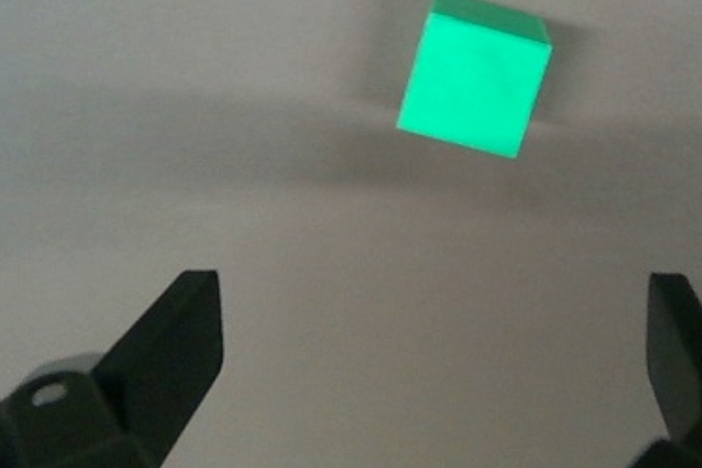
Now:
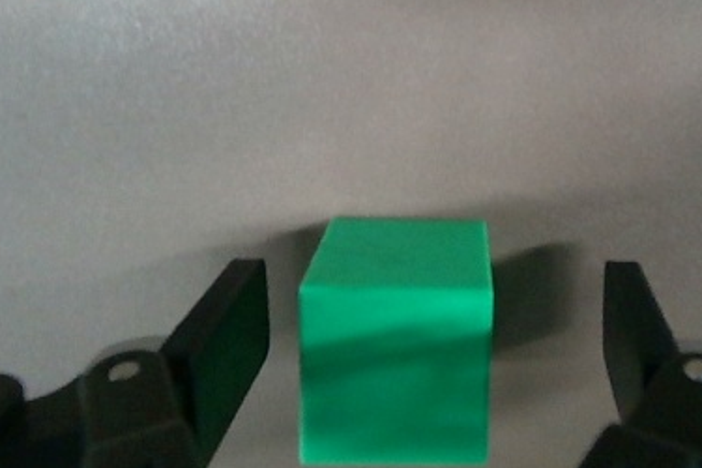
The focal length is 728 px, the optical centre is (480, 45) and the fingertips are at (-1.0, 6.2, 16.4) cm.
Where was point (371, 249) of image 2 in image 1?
[469, 11]
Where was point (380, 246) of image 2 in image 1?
[474, 8]
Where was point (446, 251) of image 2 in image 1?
[517, 21]
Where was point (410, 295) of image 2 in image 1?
[495, 34]
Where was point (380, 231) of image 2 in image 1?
[472, 2]
